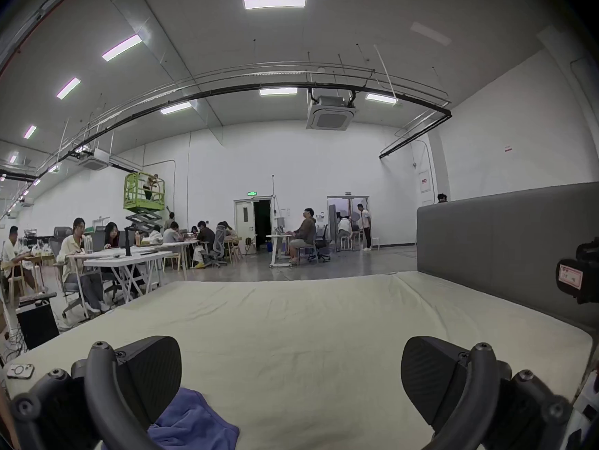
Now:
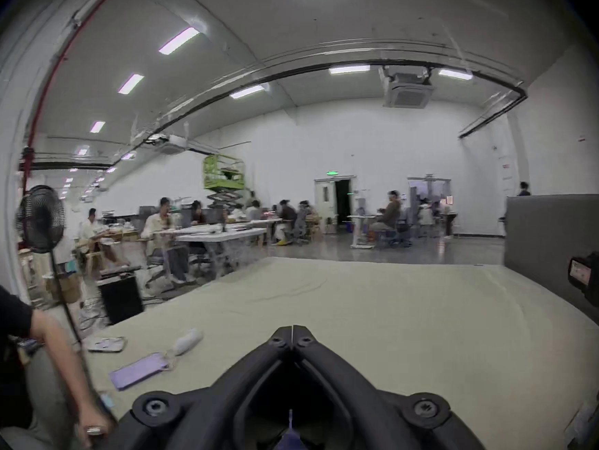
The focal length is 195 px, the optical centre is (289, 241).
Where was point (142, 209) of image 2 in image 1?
[57, 230]
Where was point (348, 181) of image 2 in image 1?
[268, 202]
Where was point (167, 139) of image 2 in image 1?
[92, 153]
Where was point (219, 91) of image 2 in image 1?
[148, 105]
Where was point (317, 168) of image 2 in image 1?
[238, 189]
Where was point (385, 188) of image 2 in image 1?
[303, 207]
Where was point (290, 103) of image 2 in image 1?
[216, 122]
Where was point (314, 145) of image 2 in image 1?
[236, 165]
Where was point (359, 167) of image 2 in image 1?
[279, 187]
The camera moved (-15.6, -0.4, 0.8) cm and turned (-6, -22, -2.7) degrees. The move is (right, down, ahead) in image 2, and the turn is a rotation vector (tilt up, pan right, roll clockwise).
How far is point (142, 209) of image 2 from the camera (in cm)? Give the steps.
Match in image 1: (57, 230)
Lens distortion: too large to triangulate
Estimated depth: about 223.2 cm
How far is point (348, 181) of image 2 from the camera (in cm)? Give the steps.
Match in image 1: (268, 202)
Lens distortion: small
With the camera's turn undone = (268, 202) rotated by (6, 22, 2.7) degrees = (347, 179)
Disparity in y = 179 - 181 = -2 px, too small to triangulate
Estimated depth: about 678.8 cm
